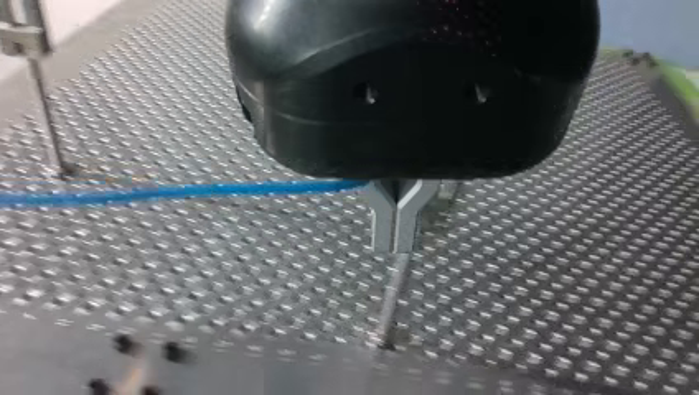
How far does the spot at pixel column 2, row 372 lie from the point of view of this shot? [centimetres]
Somewhere near 28.1 cm.
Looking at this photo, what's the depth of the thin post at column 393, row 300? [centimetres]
About 31.2 cm.
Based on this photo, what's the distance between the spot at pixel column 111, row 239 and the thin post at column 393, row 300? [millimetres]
I get 214 mm.
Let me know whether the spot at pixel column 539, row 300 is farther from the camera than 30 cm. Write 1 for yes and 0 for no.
1
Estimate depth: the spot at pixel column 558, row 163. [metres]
Its depth is about 0.527 m.
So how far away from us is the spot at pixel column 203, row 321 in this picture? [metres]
0.326 m.
